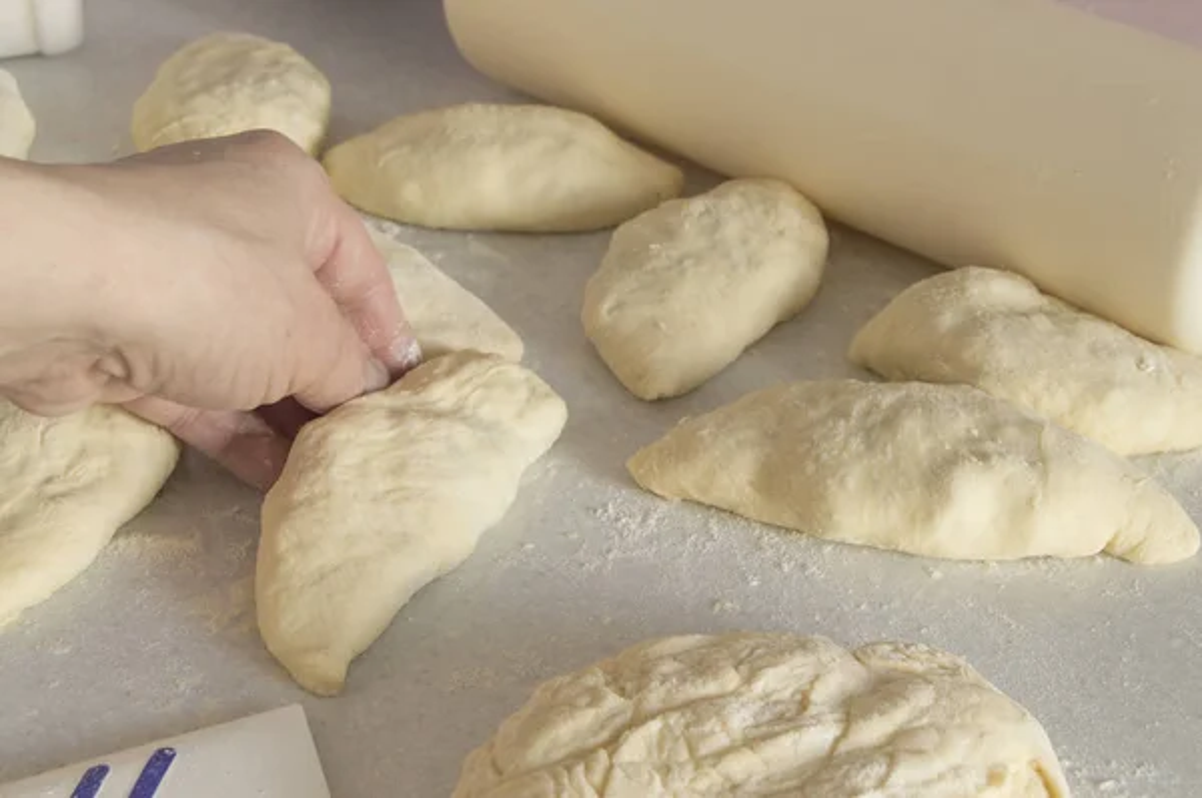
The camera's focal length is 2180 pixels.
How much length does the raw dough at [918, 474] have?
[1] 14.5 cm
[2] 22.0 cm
1
